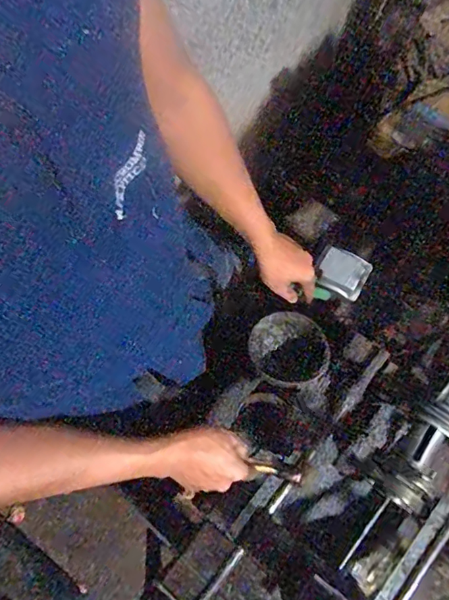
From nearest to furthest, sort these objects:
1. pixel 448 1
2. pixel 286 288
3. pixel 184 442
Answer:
pixel 184 442
pixel 286 288
pixel 448 1

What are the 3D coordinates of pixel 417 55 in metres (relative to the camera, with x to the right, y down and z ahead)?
(0.663, -0.842, 1.623)

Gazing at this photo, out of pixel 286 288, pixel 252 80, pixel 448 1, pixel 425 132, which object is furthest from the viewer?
pixel 448 1

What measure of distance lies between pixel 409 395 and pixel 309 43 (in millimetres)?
1007

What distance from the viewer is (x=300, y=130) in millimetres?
1082

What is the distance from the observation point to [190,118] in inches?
17.71

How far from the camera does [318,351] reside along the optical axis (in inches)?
29.56

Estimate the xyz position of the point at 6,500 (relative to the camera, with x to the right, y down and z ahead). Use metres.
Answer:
(-0.196, 0.180, 0.424)

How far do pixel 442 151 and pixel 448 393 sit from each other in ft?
1.429

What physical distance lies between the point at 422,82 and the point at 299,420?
143.5 cm

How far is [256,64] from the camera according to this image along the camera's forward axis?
119.8 cm

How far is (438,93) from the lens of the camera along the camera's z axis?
5.283 feet

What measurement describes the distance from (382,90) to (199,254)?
915 mm

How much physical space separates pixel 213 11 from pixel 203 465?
85.9cm

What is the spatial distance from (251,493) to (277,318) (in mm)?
282

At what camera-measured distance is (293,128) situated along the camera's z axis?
42.49 inches

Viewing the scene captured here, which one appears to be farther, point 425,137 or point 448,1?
point 448,1

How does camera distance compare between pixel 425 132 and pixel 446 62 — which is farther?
pixel 446 62

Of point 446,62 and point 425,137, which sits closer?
point 425,137

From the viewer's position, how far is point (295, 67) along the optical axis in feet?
4.256

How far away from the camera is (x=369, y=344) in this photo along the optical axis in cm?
73.2

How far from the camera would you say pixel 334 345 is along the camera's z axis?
751mm

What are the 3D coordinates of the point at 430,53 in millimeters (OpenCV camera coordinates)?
(704, -841, 1614)
